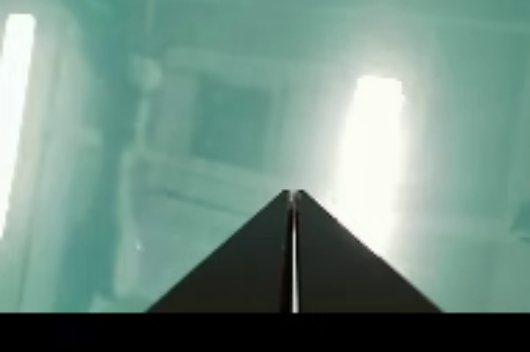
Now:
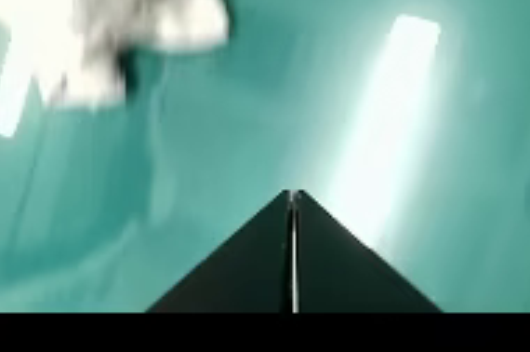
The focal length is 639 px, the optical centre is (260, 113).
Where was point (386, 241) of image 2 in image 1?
hidden
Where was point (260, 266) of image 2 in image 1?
on the gripper
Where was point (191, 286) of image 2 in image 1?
on the gripper
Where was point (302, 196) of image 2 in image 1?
on the gripper
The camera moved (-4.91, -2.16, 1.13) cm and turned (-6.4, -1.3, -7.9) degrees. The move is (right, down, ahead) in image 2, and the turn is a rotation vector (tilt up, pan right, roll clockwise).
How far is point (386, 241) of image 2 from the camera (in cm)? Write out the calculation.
Match in image 1: hidden, so can't triangulate
Depth by eye ~ 41.2 cm
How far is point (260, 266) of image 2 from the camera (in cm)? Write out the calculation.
Match in image 1: it moves with the camera, so can't triangulate
Depth by eye ~ 12.0 cm
